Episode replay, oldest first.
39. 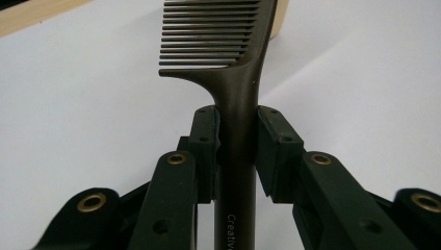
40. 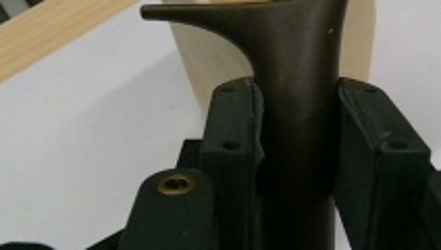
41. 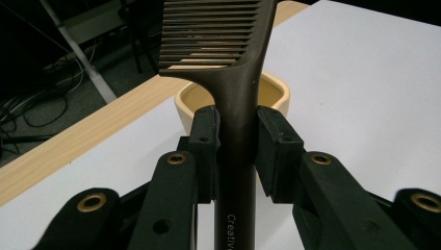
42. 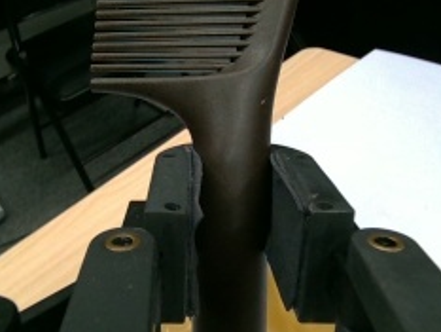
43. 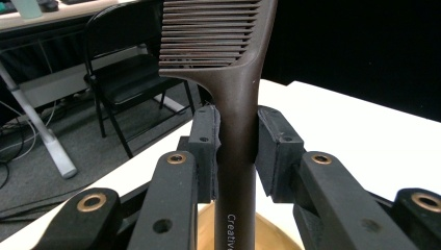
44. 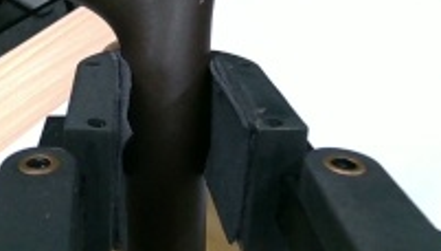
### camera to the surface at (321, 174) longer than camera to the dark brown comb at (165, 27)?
nope

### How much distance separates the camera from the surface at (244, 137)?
about 83 mm

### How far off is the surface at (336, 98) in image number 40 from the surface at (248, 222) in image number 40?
about 36 mm

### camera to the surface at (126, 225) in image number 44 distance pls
about 100 mm

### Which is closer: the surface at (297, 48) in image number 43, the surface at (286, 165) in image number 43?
the surface at (286, 165) in image number 43

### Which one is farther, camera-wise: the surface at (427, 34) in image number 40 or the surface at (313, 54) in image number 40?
the surface at (427, 34) in image number 40

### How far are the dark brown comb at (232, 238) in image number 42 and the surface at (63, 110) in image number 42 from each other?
about 1024 mm

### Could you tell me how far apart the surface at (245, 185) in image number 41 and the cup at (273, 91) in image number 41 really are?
about 129 mm

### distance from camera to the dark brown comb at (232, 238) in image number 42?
about 98 mm

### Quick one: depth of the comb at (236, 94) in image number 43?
about 97 mm

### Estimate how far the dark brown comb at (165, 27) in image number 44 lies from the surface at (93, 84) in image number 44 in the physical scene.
about 19 mm

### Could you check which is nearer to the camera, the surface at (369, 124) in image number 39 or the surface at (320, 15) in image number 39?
the surface at (369, 124) in image number 39

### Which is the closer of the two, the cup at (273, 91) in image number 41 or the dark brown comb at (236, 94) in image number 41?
the dark brown comb

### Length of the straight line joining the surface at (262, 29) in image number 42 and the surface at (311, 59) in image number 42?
about 512 mm

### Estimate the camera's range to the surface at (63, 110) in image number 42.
about 1027 mm

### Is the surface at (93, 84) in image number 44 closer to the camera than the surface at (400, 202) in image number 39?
nope

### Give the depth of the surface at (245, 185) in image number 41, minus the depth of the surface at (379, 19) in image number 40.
-208 mm

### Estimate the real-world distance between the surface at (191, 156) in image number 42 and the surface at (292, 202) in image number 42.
about 28 mm

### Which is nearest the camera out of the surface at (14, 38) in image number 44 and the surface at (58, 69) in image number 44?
the surface at (58, 69) in image number 44

